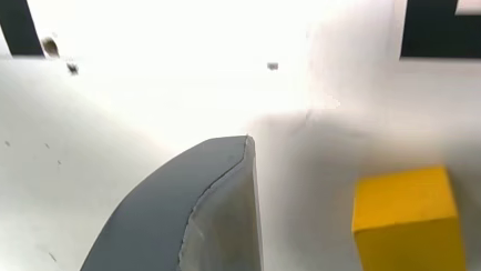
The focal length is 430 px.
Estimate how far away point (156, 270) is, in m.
0.077
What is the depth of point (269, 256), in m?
0.246
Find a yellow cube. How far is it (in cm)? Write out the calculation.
Location: (406, 221)
Edges: (357, 245), (459, 228)
Span in the image = √((459 - 357)² + (245 - 228)²) = 103 px
Physical span ≈ 3.9 cm
Depth = focal length · physical span / span in the image = 430 · 3.9 / 103 = 16.3 cm
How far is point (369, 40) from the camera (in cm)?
17.4
